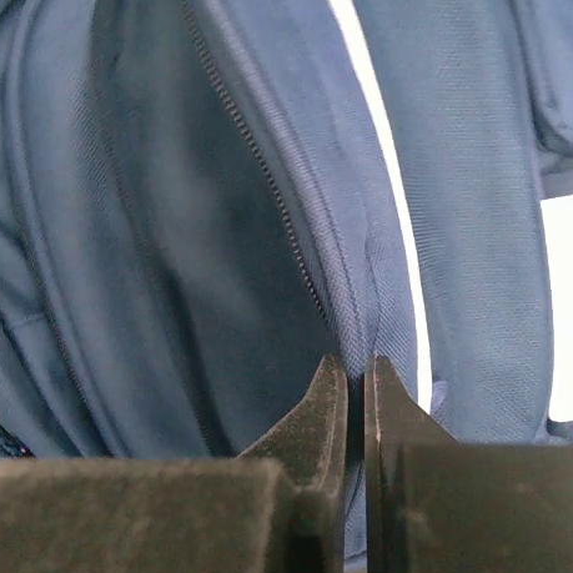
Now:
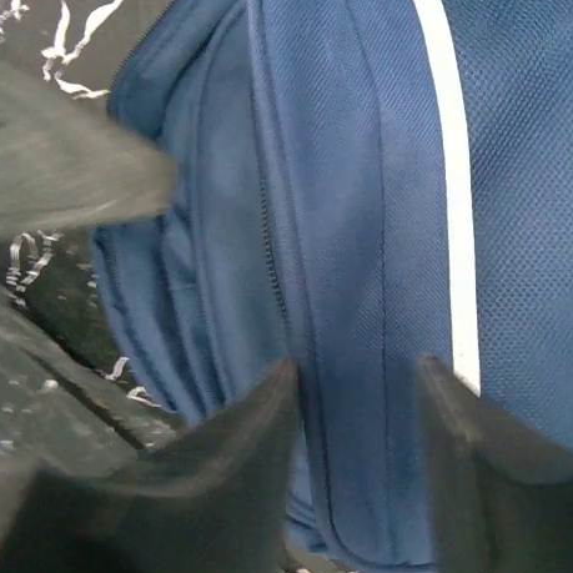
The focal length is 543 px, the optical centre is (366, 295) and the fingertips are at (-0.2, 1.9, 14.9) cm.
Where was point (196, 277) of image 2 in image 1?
[45, 304]
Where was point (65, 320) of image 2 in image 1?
out of view
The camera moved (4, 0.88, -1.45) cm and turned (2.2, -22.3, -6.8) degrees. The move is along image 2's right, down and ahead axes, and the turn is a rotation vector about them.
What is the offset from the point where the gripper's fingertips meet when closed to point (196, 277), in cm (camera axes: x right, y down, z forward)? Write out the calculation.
Same point in image 1: (45, 304)
Lens distortion: small
Corrected for the turn = (45, 304) rotated by (-2.2, 22.3, 6.8) degrees = (286, 301)
Disparity in x = 286 - 196 = 90 px
Pixels from centre = 286 - 366 = -80 px
Depth = (focal length * move right - pixels from centre * move ahead) / disparity = (543 * 4 - (-80) * (-1.45)) / 90 = (2172 - 116) / 90 = 2056 / 90 = 22.8 cm
Right of the camera = (x - centre x) * depth / focal length = (196 - 366) * 22.8 / 543 = -7.1 cm
Down from the camera = (y - centre y) * depth / focal length = (277 - 295) * 22.8 / 543 = -0.8 cm
Offset = (right, down, depth) - fingertips = (-7.1, -0.8, 22.8) - (-0.2, 1.9, 14.9) = (-6.9, -2.7, 7.9) cm
Between the fingers? no
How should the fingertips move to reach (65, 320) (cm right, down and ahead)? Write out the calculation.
Same point in image 1: out of view, so can't triangulate
Depth by eye: about 33.4 cm
Right of the camera: about -18.7 cm
Down from the camera: about 1.6 cm
Offset = (right, down, depth) - fingertips = (-18.7, 1.6, 33.4) - (-0.2, 1.9, 14.9) = (-18.5, -0.3, 18.5) cm
Between the fingers? no
